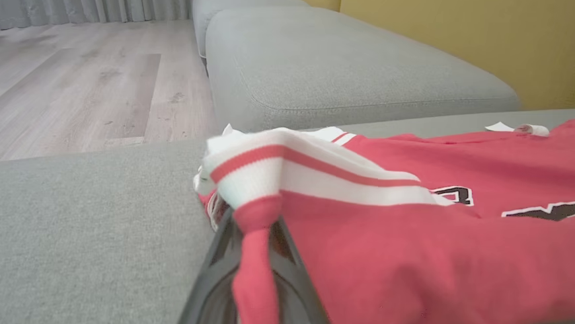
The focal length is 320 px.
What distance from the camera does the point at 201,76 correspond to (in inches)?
67.31

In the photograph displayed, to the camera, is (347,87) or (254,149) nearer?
(254,149)

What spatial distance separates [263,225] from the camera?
89mm

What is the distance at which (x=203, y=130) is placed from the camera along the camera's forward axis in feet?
3.88

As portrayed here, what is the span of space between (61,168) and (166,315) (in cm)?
21.8

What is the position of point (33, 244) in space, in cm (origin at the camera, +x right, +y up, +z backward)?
(-17.3, -5.6, -19.5)

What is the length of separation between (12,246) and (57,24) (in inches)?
142.47

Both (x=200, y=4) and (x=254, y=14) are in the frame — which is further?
(x=200, y=4)

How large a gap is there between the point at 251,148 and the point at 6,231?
0.22 meters

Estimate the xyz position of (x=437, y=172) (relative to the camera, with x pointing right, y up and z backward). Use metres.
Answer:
(0.120, -0.009, -0.273)

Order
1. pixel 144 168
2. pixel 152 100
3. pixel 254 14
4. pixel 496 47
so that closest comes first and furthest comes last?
pixel 144 168 → pixel 496 47 → pixel 254 14 → pixel 152 100

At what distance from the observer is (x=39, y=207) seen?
0.762 feet

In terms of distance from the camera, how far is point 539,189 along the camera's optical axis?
0.26 m

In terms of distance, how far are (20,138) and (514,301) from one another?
54.88 inches

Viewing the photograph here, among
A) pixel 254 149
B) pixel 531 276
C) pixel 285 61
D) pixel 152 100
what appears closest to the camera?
pixel 254 149

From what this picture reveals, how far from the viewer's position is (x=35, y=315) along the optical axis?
0.15 m

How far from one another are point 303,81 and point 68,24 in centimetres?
331.1

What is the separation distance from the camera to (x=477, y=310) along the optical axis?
0.429 ft

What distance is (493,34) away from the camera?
2.577 feet

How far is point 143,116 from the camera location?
125.9cm

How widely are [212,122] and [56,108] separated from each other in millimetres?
692

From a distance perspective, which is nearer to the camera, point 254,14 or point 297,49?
point 297,49

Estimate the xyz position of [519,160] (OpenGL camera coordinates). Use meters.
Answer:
(0.182, 0.001, -0.272)
